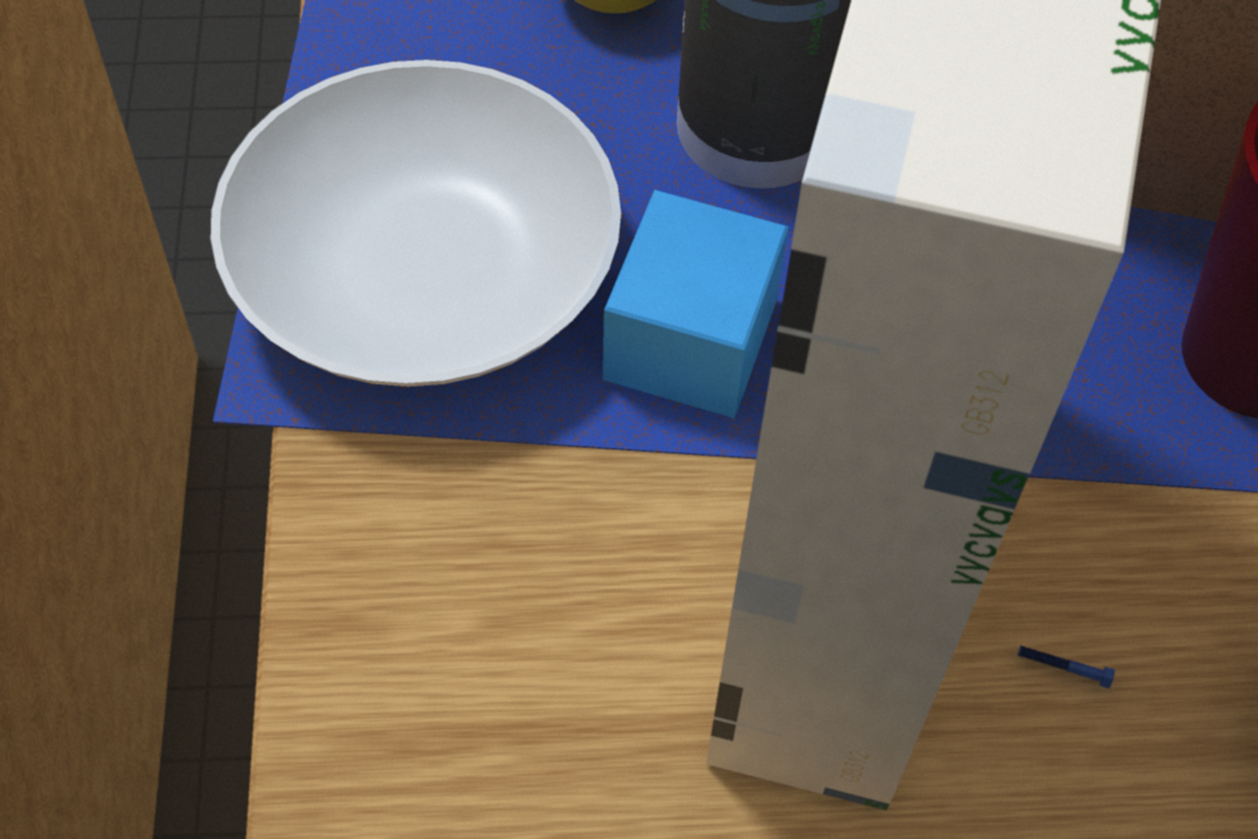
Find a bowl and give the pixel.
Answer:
(416, 222)

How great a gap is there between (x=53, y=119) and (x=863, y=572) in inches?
28.44

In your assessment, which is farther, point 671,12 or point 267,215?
point 671,12

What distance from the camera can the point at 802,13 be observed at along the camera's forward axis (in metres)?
0.594

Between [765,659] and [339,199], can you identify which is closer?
[765,659]

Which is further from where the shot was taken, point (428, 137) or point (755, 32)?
point (428, 137)

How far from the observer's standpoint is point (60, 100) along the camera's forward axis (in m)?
1.022

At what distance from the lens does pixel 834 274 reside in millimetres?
333

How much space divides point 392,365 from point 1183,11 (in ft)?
0.937

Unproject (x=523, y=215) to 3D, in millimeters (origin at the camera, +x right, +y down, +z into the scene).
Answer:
(-38, -74, 653)

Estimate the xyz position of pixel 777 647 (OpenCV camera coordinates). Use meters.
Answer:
(0.039, 0.060, 0.470)

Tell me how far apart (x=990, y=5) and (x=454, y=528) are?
0.307 metres

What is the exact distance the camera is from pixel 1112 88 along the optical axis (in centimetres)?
32.6

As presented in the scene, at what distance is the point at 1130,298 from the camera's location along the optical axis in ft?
2.124

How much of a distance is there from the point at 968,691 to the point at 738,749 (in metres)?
0.082

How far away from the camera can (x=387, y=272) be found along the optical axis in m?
0.641

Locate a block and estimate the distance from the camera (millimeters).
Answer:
(693, 303), 588 millimeters

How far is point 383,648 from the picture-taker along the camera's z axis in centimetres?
57.0

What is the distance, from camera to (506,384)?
0.622 m
